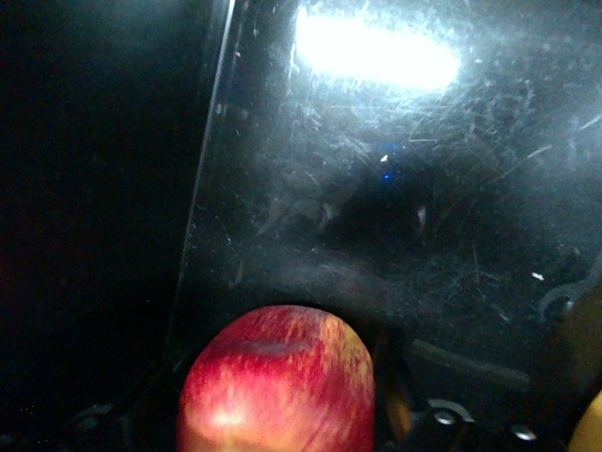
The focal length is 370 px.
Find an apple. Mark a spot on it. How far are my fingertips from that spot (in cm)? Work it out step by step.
Where the fingertips would meet: pixel (281, 368), depth ≈ 16.4 cm
Apple: pixel (280, 381), depth ≈ 10.4 cm
Ahead = object depth - fingertip depth = 10.4 - 16.4 = -6.0 cm
Right of the fingertips ≈ 0.4 cm
Down from the fingertips ≈ -1.9 cm
Distance = √(ahead² + right² + down²) = √((-6.0)² + 0.4² + (-1.9)²) = 6.3 cm
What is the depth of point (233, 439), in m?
0.098
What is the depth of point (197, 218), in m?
0.157
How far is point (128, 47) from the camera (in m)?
0.097
